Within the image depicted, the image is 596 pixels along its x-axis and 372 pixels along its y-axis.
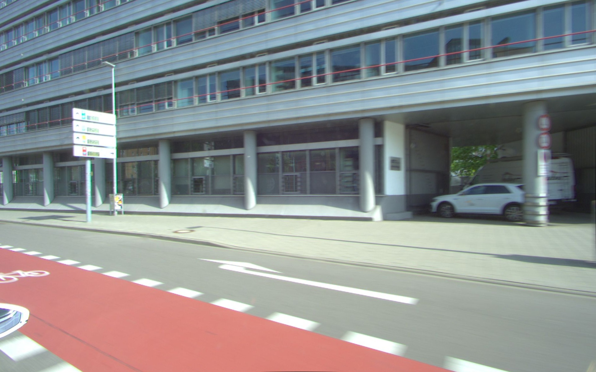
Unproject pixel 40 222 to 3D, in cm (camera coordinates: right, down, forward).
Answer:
(-1294, 149, 1530)

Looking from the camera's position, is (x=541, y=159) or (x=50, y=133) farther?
(x=50, y=133)

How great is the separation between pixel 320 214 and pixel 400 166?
4426 millimetres

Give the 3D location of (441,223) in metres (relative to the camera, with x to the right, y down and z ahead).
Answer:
(5.75, 1.22, 12.20)

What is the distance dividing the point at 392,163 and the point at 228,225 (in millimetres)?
7753

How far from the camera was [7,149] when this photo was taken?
2436 centimetres

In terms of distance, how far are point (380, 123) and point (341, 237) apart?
637cm

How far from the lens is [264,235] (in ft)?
33.3

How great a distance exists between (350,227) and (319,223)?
1.71 metres

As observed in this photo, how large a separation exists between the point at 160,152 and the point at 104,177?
5.79m

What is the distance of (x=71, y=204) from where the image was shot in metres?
21.8

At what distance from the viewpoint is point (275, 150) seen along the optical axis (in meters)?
15.6

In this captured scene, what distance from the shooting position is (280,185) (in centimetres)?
1556

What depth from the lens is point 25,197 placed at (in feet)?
82.7

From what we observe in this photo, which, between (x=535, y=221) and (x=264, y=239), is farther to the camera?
(x=535, y=221)

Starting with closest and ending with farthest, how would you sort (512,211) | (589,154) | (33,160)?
1. (512,211)
2. (589,154)
3. (33,160)

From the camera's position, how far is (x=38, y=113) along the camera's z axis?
2247cm

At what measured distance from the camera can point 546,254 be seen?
7.03 m

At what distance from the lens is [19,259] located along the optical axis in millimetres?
6983

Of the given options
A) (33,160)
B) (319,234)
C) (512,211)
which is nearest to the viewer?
(319,234)

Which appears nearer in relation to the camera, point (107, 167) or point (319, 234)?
point (319, 234)

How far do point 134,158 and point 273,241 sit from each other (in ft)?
48.9

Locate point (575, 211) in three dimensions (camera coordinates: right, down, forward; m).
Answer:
(14.33, 1.01, 15.78)
